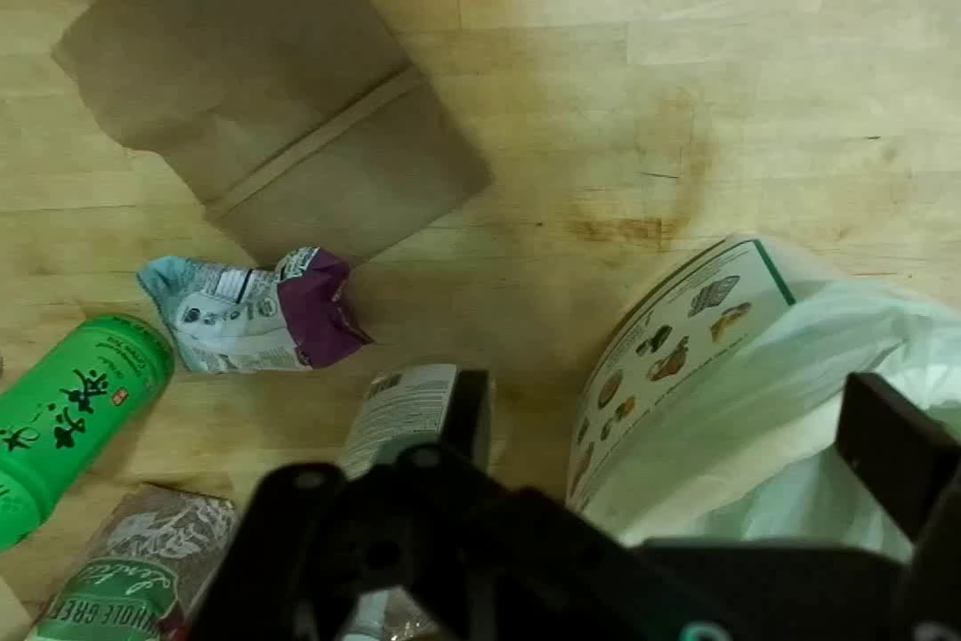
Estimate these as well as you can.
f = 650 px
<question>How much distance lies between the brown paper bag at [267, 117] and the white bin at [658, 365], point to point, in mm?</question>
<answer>268 mm</answer>
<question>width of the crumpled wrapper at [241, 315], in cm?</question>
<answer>6.6 cm</answer>
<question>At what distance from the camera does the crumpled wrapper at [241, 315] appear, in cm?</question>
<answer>39.5 cm</answer>
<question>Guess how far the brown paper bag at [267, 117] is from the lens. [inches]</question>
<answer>15.1 in</answer>
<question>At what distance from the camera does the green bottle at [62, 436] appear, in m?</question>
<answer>0.377 m</answer>
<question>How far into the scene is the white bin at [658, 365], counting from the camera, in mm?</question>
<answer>363 mm</answer>
